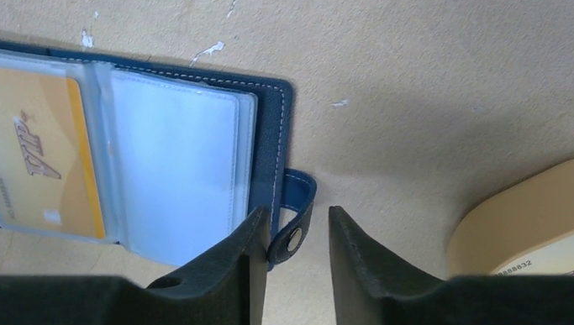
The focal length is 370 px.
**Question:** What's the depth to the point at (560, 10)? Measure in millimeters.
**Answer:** It's 125 millimeters away.

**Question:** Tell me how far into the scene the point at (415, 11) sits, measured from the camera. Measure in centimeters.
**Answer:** It's about 13.2 centimeters away.

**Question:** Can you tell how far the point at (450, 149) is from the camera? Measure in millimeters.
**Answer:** The depth is 154 millimeters.

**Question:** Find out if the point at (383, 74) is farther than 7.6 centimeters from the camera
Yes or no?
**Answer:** yes

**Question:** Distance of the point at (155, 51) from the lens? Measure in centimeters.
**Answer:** That's 15.3 centimeters.

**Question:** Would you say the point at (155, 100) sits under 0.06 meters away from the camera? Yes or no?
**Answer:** no

